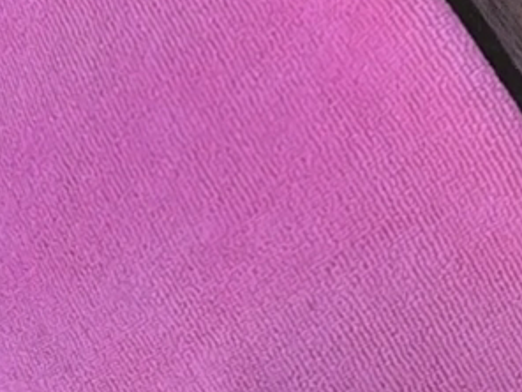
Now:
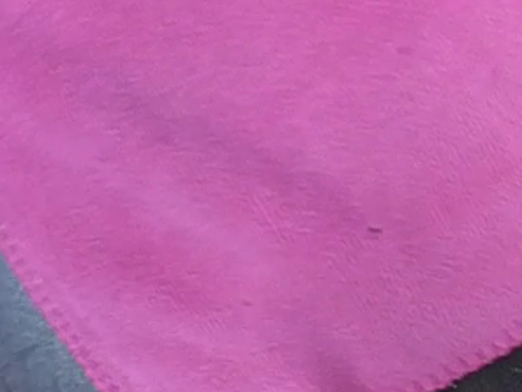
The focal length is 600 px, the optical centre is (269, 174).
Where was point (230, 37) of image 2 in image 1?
[259, 161]
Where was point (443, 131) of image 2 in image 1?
[506, 254]
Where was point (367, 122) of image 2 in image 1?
[418, 250]
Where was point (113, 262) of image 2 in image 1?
out of view
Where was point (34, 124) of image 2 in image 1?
[54, 258]
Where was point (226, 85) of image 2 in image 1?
[257, 215]
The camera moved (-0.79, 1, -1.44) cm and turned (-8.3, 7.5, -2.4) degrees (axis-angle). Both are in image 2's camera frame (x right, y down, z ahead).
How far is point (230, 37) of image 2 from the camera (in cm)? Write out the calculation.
Same point in image 1: (259, 161)
Lens distortion: small
Without the rotation = (259, 161) rotated by (8.3, -7.5, 2.4) degrees = (181, 70)
Shift in x = 181 − 230 = -49 px
Pixels from centre = 181 − 269 = -88 px
Depth = (focal length × move right − pixels from centre × move ahead) ÷ shift = (600 × (-0.79) − (-88) × (-1.44)) ÷ (-49) = (-474 − 126.72) ÷ (-49) = -600.72 ÷ (-49) = 12.3 cm
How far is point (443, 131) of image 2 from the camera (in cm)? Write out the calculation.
Same point in image 1: (506, 254)
Lens distortion: too large to triangulate
Estimated depth ≈ 12.4 cm
